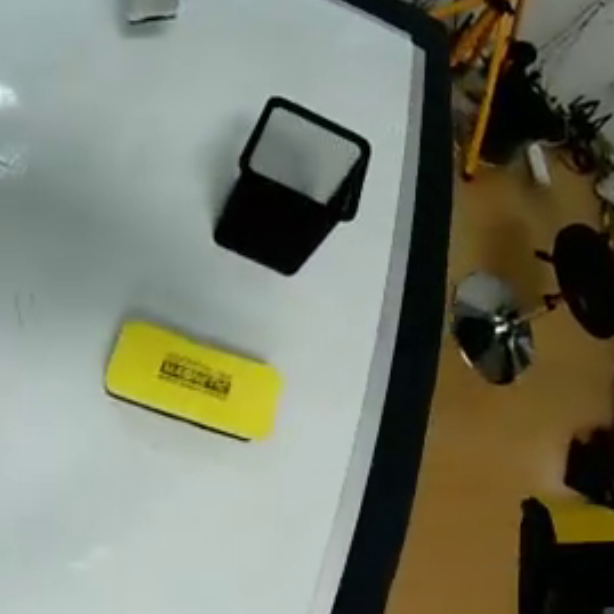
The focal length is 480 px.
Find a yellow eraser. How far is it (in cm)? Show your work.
Position in the image: (195, 382)
Edge pixels: (112, 353), (276, 409)
Span in the image = √((276 − 112)² + (409 − 353)²) = 173 px
Real span ≈ 11.1 cm
Distance = focal length × real span ÷ span in the image = 480 × 11.1 ÷ 173 = 30.8 cm
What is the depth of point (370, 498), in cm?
33.3
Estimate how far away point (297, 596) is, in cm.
28.8
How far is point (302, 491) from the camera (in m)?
0.318
